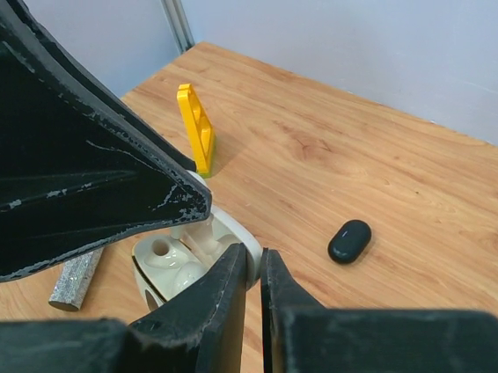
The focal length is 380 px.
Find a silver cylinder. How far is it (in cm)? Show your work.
Pixel: (76, 280)
Endpoints: (61, 270), (90, 282)
Size in the image = √((90 - 61)² + (282 - 270)²) = 31 px
True size ≈ 4.0 cm
Distance from the camera = focal length × true size / size in the image = 380 × 4.0 / 31 = 49.0 cm
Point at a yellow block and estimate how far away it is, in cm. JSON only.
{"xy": [196, 127], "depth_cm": 55.1}
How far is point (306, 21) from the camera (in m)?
0.638
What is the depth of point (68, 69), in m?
0.122
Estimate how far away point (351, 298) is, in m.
0.449
